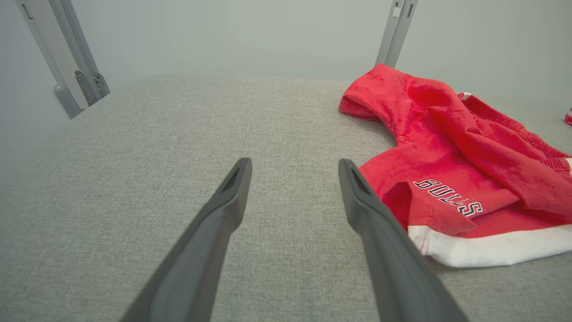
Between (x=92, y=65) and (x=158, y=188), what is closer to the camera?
(x=158, y=188)

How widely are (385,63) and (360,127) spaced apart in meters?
0.556

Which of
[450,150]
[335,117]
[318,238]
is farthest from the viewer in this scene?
[335,117]

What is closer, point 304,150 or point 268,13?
point 304,150

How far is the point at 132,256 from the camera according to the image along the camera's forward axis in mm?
160

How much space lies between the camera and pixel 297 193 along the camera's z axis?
0.682ft

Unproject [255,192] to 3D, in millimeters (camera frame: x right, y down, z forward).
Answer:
(-29, 37, 207)

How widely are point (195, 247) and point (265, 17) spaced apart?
72.8cm

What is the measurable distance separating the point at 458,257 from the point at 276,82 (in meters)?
0.367

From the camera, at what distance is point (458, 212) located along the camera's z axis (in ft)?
0.510

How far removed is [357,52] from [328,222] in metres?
0.672

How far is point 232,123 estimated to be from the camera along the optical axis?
0.952 ft

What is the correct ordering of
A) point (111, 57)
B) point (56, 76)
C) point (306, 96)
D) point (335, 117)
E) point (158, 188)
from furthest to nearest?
point (111, 57), point (56, 76), point (306, 96), point (335, 117), point (158, 188)

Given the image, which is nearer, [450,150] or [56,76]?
[450,150]

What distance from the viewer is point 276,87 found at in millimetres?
392

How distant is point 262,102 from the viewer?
0.339m

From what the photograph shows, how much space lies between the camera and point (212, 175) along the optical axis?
21.9cm

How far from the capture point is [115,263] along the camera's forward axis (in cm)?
15.5

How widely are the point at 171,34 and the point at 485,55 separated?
102.9 cm

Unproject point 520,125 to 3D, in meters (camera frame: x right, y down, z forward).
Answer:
(0.313, -0.037, 0.275)

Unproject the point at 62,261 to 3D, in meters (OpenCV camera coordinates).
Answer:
(-0.168, 0.081, 0.152)

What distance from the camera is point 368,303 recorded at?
15.1 cm

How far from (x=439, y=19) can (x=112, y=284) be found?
913mm
